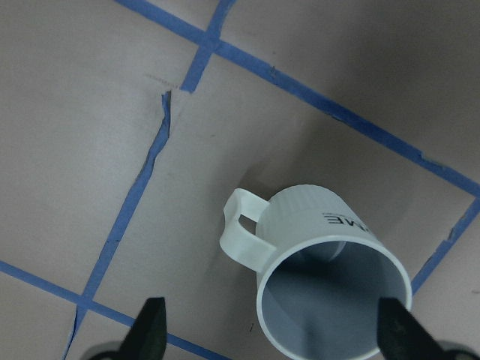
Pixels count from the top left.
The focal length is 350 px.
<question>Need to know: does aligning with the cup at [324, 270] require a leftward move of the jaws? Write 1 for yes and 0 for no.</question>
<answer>0</answer>
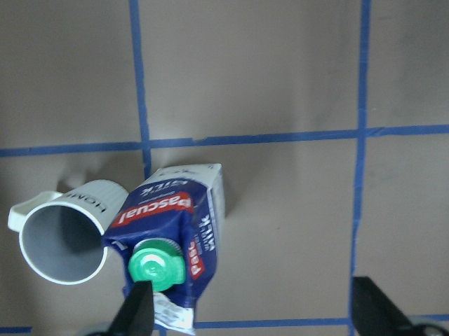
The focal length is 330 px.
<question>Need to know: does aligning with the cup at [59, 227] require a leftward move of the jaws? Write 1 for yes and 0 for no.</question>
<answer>1</answer>
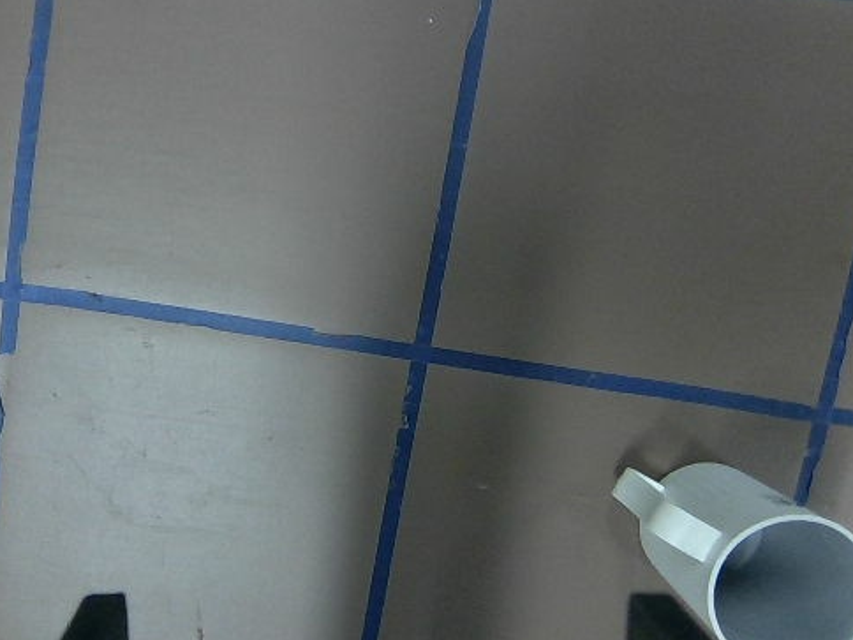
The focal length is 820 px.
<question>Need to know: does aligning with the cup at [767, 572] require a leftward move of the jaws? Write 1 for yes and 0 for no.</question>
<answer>0</answer>
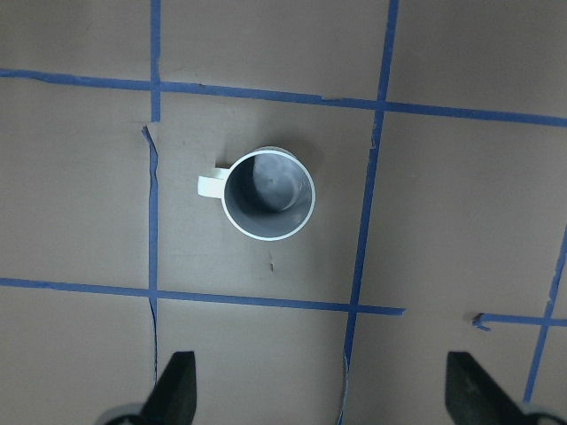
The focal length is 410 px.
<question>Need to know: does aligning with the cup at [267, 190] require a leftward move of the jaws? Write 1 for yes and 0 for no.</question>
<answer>1</answer>
